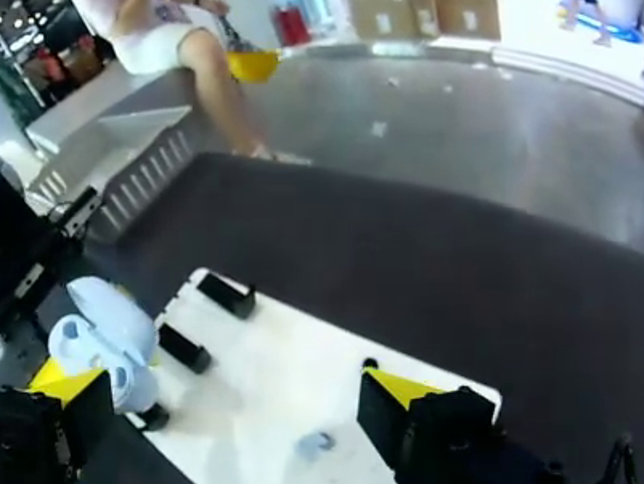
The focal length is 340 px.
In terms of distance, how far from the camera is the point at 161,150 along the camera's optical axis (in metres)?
0.435

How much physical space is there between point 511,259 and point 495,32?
2945 mm

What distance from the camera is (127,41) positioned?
921mm

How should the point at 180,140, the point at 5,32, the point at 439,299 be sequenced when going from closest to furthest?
the point at 439,299 → the point at 180,140 → the point at 5,32

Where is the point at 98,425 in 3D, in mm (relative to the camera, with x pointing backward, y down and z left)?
(-73, 55, 63)

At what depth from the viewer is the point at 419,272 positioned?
28.1 cm

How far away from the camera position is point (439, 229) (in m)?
0.307

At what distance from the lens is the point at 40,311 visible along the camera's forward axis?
33.6cm

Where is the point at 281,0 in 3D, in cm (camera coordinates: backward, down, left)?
(-286.4, -249.0, 26.7)

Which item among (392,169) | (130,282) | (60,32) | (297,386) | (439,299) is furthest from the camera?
(60,32)

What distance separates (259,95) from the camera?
8.248ft

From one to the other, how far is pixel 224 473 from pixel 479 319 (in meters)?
0.219

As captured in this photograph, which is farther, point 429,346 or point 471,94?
point 471,94

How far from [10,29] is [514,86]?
4.334 m

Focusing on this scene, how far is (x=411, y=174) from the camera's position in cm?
150.0

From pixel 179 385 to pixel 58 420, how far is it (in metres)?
0.214

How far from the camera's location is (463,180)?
1.407 metres

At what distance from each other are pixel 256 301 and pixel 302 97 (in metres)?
2.304

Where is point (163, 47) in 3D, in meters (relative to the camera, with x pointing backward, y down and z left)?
(-0.909, -0.662, 0.489)

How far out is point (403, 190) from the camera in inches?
13.83

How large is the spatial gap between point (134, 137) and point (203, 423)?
1.873ft

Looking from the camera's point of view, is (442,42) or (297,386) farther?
(442,42)

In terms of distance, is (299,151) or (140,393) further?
(299,151)
